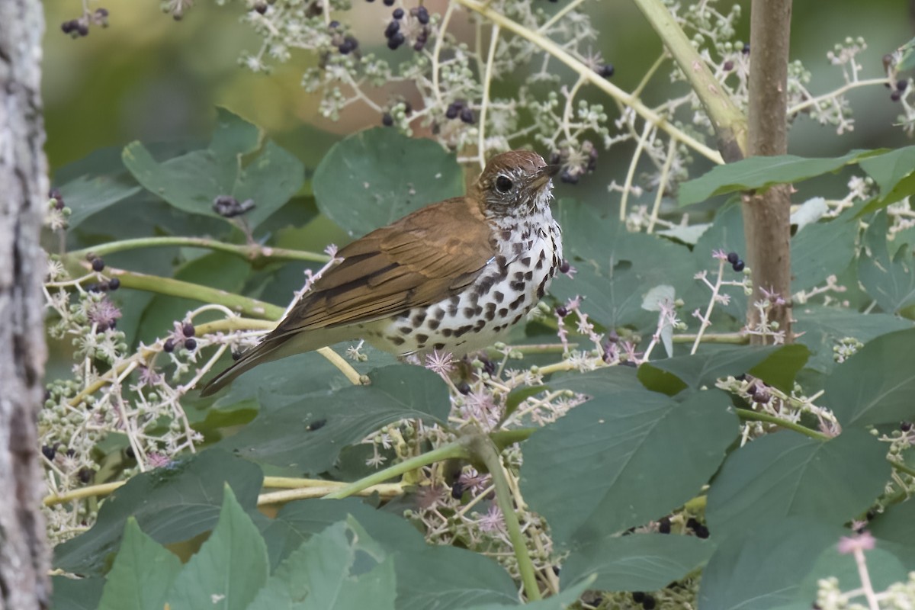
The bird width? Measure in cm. 6.9 centimeters
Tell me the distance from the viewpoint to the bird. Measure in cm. 81.5 centimeters
